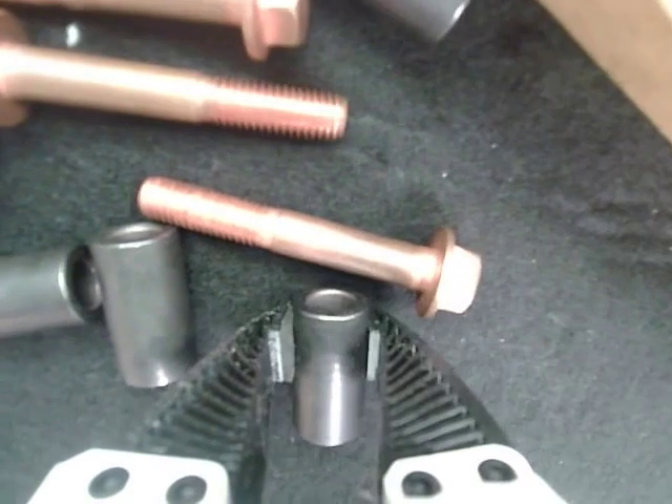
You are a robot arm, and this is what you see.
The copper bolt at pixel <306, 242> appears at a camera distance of 13 cm.
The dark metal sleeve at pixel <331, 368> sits 12 cm from the camera.
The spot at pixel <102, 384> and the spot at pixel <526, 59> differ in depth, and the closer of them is the spot at pixel <526, 59>.
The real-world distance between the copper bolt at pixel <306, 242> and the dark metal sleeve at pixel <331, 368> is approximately 3 cm.
